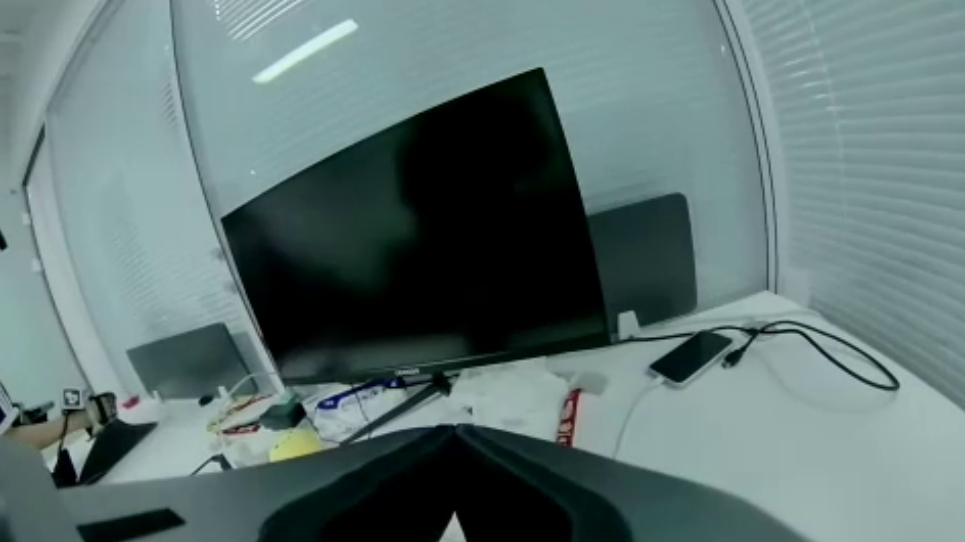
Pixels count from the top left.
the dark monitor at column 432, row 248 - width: 14.1 in.
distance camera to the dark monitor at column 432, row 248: 16.5 in.
